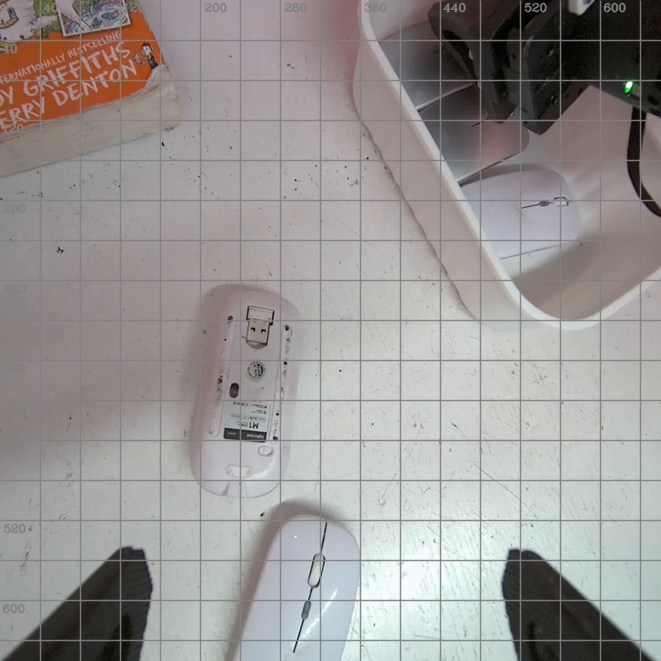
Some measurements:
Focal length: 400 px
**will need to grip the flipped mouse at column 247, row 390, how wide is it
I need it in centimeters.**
5.3

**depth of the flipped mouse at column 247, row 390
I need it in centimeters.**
22.5

